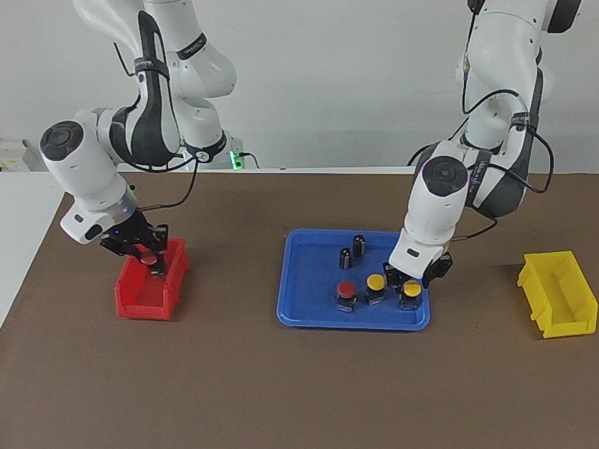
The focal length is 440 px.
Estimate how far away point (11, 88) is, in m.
1.668
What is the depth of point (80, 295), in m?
0.997
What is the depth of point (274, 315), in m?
0.971
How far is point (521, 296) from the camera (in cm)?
101.4
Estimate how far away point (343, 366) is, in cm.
91.7
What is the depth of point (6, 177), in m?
1.208
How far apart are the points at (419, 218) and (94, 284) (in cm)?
77.1
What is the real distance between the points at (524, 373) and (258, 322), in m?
0.573
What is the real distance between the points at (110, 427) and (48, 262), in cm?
45.7
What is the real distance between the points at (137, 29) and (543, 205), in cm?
101.7
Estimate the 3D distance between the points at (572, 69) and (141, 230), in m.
1.672
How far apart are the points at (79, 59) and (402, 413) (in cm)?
164.7
